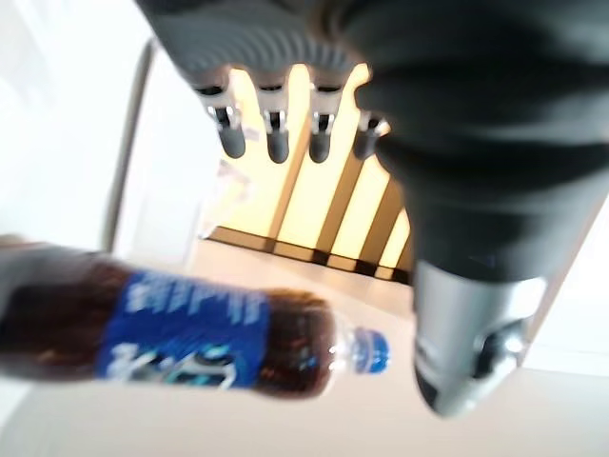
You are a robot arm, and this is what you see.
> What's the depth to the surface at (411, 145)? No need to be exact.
roughly 63 mm
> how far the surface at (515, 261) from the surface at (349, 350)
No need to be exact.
roughly 105 mm
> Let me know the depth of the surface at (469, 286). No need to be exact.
roughly 70 mm
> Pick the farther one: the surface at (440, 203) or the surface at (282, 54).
the surface at (282, 54)
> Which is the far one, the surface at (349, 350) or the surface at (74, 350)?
the surface at (349, 350)
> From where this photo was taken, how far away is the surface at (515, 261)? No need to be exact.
roughly 63 mm
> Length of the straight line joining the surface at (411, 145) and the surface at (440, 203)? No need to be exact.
roughly 14 mm
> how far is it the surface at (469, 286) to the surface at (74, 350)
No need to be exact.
roughly 134 mm
